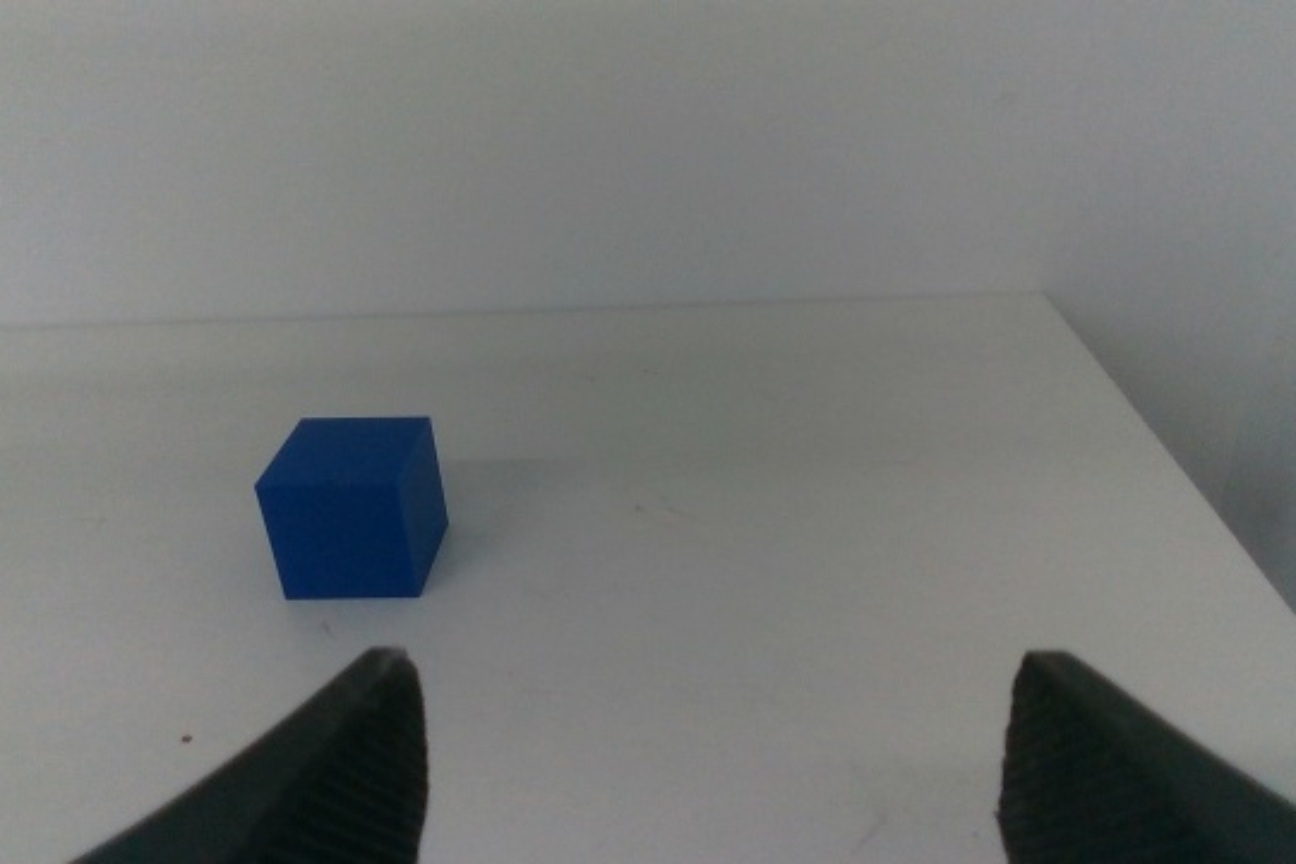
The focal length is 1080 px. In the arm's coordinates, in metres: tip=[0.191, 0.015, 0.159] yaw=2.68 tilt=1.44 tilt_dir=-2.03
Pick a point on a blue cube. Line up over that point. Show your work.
Blue cube: at (354, 507)
Going straight down, the gripper lands: below the picture
Offset right in the picture ≈ -0.119 m
Offset up in the picture ≈ 0.242 m
Picture right, in the arm's axes = (cos(yaw), sin(yaw)) = (cos(2.68), sin(2.68)) = (-0.895, 0.445)
Picture up, in the arm's axes = (-sin(yaw), cos(yaw)) = (-0.445, -0.895)
Move = offset right * picture right + offset up * picture up = -0.119 * (-0.895, 0.445) + 0.242 * (-0.445, -0.895) = (-0.001, -0.270) m
Target = tip + move = (0.191, 0.015) + (-0.001, -0.270) = (0.190, -0.255) m
Distance to move = sqrt((-0.001)^2 + (-0.270)^2) = 0.270 m
Lined up before the move (within 0.02 m)? 0.270 >= 0.02, so no
